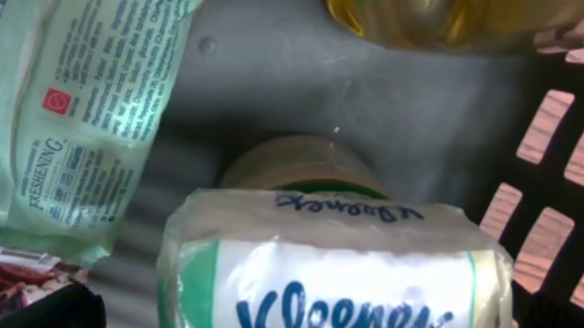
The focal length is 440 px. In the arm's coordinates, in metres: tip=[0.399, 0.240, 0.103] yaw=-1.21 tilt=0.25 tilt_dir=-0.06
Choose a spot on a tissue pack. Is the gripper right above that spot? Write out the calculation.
Tissue pack: pixel (333, 303)
Spot straight below the gripper: (284, 193)
Error right in the image ≈ 0.001 m
Error up in the image ≈ 0.021 m, after correcting for the viewing angle (in raw pixels, the point is below the landing spot)
Image right, in the arm's axes = (cos(yaw), sin(yaw)) = (cos(-1.21), sin(-1.21)) = (0.353, -0.936)
Image up, in the arm's axes = (-sin(yaw), cos(yaw)) = (0.936, 0.353)
Move = error right · image right + error up · image up = 0.001 · (0.353, -0.936) + 0.021 · (0.936, 0.353) = (0.020, 0.006) m
Target = tip + move = (0.399, 0.240) + (0.020, 0.006) = (0.419, 0.246) m
Length of the move = √(0.020² + 0.006²) = 0.021 m
Lined up (within 0.02 m)? 0.021 ≥ 0.02, so no
